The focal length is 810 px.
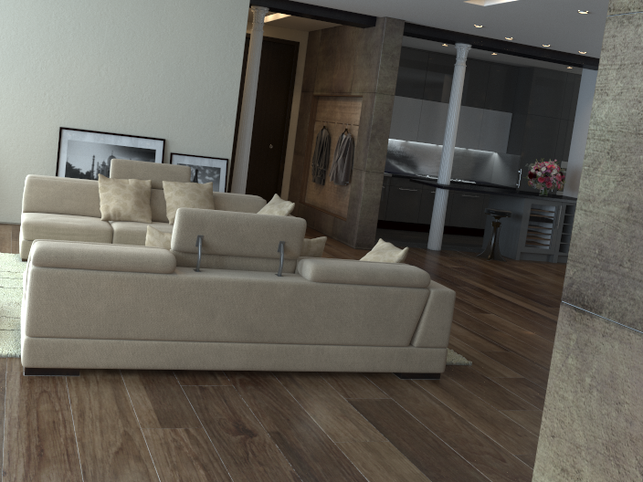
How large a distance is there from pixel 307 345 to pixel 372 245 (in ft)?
19.2

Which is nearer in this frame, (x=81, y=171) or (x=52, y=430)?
(x=52, y=430)

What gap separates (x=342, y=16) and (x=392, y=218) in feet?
13.0

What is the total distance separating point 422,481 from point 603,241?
1.52 meters

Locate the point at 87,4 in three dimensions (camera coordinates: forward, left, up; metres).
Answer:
(8.89, 2.60, 2.63)

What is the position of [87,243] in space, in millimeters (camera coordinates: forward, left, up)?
(4589, 1327, -12)

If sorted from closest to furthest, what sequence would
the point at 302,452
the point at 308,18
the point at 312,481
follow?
the point at 312,481 → the point at 302,452 → the point at 308,18

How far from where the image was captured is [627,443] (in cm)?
255

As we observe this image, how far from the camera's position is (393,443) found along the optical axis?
4070mm

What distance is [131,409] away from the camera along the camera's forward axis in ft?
13.3

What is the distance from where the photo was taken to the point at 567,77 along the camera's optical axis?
1391 centimetres

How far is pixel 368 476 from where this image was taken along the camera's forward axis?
3.64 m

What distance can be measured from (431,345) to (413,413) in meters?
0.72

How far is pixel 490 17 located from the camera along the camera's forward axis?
30.2ft

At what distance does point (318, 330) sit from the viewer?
487cm

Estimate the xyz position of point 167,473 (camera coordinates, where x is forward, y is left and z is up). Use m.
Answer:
(3.41, 0.64, -0.97)

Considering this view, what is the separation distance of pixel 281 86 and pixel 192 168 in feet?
12.6

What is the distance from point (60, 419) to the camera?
3819 millimetres

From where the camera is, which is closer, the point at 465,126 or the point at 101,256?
the point at 101,256

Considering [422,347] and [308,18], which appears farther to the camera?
[308,18]

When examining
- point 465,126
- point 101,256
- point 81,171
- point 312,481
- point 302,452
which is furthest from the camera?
point 465,126

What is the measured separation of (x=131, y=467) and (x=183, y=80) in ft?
21.9

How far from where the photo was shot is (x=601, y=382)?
2675 millimetres
